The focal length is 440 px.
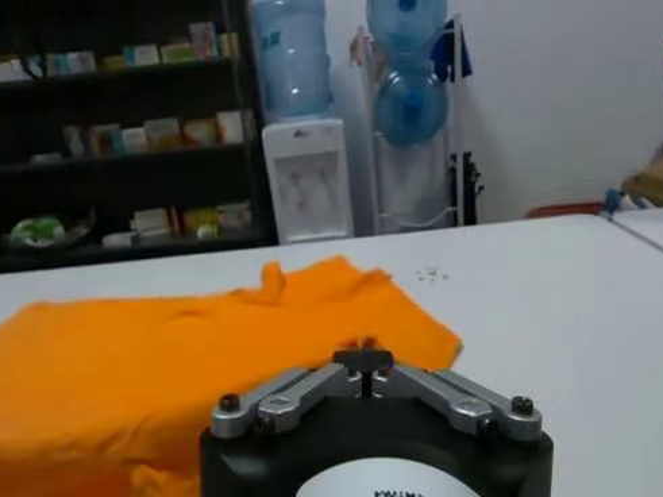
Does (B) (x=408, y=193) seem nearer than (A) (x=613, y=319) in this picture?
No

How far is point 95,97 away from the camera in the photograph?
194.0 centimetres

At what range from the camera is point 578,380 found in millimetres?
347

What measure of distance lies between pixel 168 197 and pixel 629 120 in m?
2.121

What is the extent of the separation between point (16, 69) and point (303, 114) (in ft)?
3.741

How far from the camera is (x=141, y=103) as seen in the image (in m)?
1.947

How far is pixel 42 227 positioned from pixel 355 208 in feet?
4.429

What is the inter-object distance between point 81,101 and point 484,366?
6.963ft

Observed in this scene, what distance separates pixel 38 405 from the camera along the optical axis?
395 mm

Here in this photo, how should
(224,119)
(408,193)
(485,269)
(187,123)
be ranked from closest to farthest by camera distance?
(485,269) → (224,119) → (187,123) → (408,193)

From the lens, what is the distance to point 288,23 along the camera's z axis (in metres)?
1.555

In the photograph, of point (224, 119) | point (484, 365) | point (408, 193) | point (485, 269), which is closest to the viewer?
point (484, 365)

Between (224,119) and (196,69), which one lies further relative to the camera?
(196,69)

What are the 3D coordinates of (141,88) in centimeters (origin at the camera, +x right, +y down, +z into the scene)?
(-82.5, -69.3, 192.6)

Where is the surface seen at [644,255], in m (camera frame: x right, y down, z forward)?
(0.384, 0.009, 0.529)

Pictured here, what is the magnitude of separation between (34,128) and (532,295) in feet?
7.334

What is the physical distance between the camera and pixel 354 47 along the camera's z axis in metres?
1.627

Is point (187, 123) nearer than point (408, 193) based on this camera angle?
Yes

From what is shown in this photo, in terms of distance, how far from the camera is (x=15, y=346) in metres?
0.500

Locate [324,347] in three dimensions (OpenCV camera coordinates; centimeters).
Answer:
(-0.6, 9.7, 43.2)

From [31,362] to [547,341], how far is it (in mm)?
517

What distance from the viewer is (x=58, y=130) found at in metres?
1.987

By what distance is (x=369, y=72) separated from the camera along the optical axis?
1.617 metres
